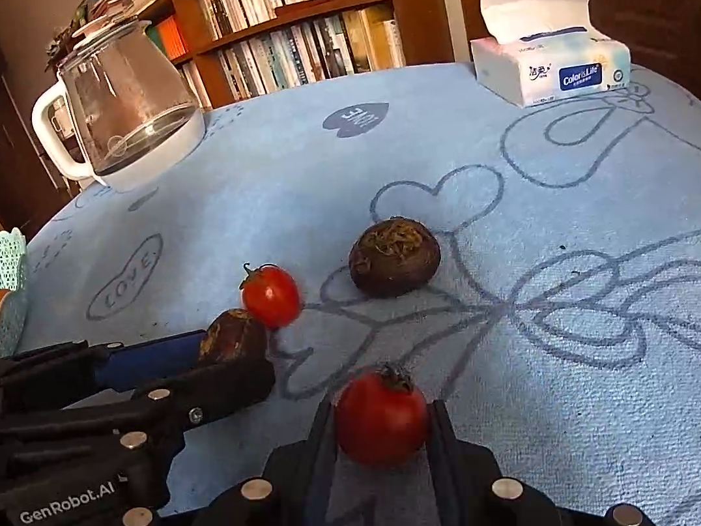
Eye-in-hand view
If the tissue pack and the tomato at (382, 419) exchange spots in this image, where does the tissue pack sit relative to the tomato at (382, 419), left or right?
Left
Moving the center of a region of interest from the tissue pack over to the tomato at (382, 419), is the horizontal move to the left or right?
Left
